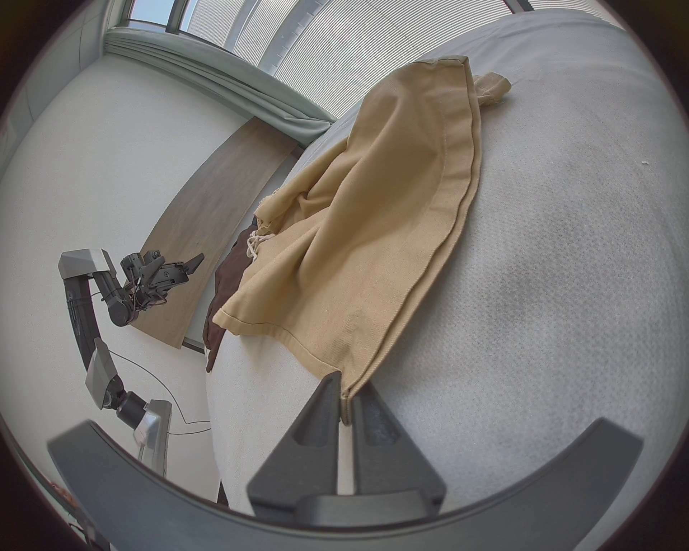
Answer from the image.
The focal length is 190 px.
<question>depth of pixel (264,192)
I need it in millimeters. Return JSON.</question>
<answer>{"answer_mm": 1030}</answer>
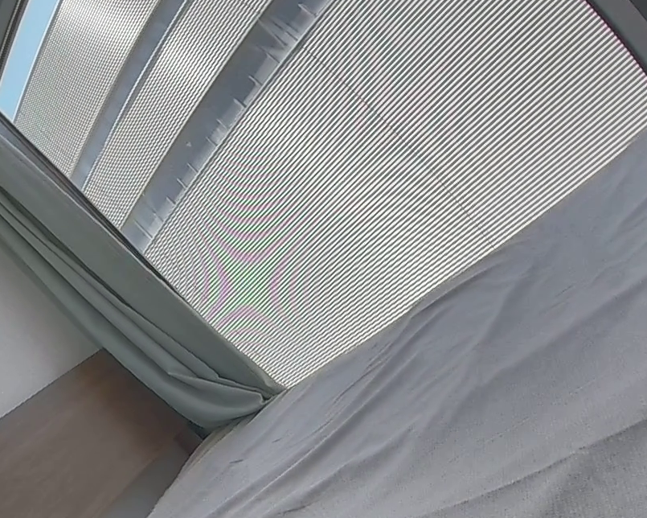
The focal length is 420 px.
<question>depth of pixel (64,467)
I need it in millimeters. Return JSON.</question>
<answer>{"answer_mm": 858}</answer>
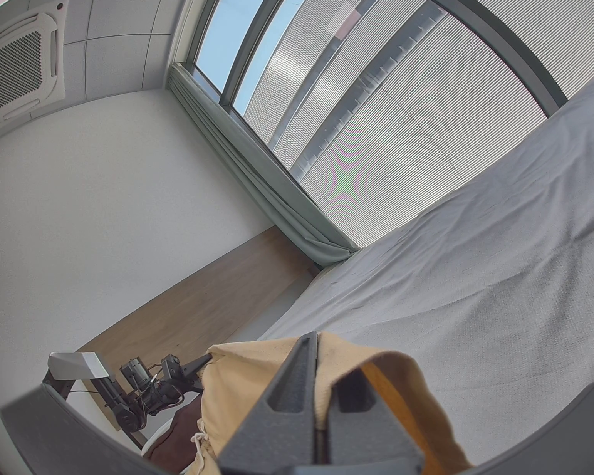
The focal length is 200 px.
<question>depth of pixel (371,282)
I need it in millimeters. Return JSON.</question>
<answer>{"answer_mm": 572}</answer>
